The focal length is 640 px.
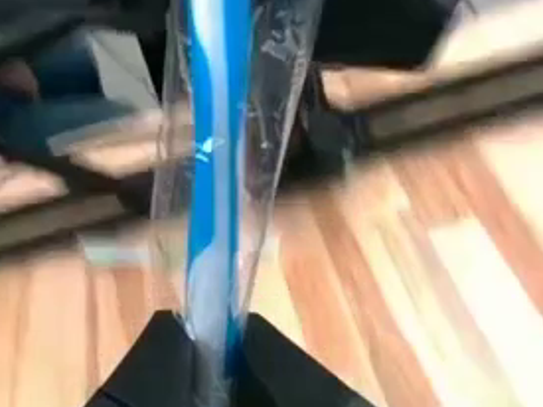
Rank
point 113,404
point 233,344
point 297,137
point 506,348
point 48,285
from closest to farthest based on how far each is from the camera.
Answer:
point 113,404
point 233,344
point 506,348
point 48,285
point 297,137

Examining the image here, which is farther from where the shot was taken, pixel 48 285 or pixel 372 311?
pixel 48 285

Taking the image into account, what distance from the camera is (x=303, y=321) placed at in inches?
21.92

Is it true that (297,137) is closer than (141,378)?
No

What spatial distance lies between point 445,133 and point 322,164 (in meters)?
0.127

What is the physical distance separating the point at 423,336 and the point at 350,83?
0.334 metres

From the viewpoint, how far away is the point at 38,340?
576mm

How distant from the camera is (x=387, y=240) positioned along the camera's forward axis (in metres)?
0.605

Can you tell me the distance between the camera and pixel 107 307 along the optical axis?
593mm

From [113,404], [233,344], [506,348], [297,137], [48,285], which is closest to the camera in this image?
[113,404]

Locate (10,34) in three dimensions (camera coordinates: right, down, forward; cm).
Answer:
(-37.2, -24.4, 87.6)

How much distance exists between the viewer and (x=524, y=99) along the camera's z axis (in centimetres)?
69.0

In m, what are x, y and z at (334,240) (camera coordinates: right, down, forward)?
(0.055, 0.034, 0.613)

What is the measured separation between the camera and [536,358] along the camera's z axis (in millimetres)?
508

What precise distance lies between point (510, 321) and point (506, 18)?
0.410 meters

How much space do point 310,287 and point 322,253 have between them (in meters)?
0.039

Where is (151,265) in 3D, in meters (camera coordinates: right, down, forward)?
(-0.119, 0.061, 0.618)

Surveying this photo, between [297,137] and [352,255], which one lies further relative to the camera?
[297,137]

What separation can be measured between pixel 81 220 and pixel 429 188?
1.139 feet

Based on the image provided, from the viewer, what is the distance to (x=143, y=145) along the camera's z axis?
746 millimetres

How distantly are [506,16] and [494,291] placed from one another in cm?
38.8

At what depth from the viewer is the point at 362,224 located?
62.2 cm

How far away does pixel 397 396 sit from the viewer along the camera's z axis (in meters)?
0.500
